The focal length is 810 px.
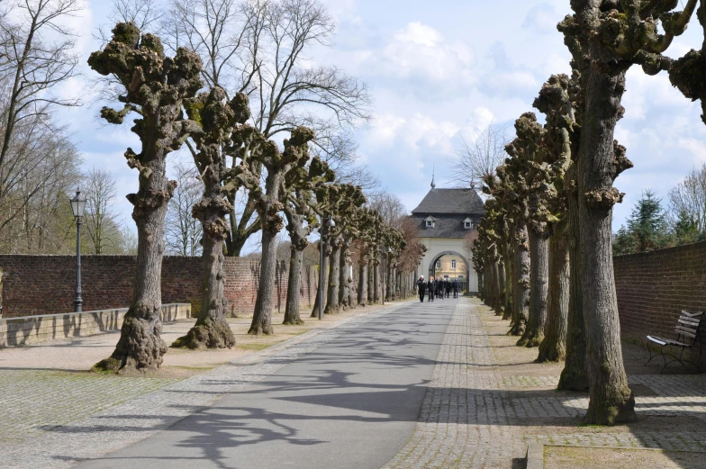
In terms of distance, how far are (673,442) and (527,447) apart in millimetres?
1443

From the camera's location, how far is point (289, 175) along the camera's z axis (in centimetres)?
2628

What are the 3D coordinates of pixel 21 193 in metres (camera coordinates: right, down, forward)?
(-17.90, -2.19, 43.91)

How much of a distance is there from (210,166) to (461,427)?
1163 centimetres

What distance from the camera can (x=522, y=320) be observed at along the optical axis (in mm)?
23922

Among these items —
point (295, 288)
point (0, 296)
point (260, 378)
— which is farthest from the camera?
point (0, 296)

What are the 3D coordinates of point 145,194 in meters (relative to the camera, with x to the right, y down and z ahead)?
(-3.70, -0.71, 14.53)

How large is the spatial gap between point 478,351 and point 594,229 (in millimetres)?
10380

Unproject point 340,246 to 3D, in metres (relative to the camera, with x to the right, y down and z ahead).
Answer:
(-0.60, 0.58, 40.28)

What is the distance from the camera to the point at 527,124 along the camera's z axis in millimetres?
18828

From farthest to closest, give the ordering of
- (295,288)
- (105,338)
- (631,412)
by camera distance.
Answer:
(295,288), (105,338), (631,412)

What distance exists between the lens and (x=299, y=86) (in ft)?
128

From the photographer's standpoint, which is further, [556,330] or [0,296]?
[0,296]

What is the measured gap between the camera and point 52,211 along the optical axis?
4722 centimetres

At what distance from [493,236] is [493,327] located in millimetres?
10150

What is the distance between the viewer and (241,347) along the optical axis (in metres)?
19.4

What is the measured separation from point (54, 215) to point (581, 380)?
42560 mm

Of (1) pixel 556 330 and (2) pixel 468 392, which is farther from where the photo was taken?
(1) pixel 556 330

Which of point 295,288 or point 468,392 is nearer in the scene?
point 468,392

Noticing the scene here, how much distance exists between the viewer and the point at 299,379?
44.2 feet

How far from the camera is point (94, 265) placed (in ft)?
117

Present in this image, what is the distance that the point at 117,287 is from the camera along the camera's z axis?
3559cm

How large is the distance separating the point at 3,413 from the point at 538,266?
12.8m
